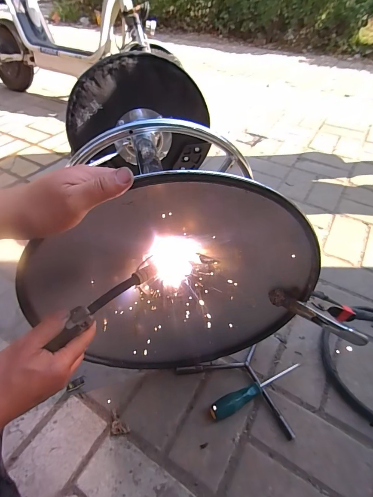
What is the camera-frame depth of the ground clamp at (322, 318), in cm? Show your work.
Edge pixels: (269, 293), (368, 342)
Actual size across the view: about 18.1 cm
Size in the image = sqrt((368 - 269)^2 + (342 - 293)^2) = 110 px
Focal length: about 280 px
Distance from the camera = focal length * actual size / size in the image = 280 * 18.1 / 110 = 46.1 cm
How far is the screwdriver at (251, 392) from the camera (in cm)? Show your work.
Edge pixels: (211, 415), (299, 363)
Actual size across the view: about 18.6 cm
Size in the image = sqrt((299 - 211)^2 + (415 - 363)^2) = 102 px
Distance from the camera = focal length * actual size / size in the image = 280 * 18.6 / 102 = 51.1 cm
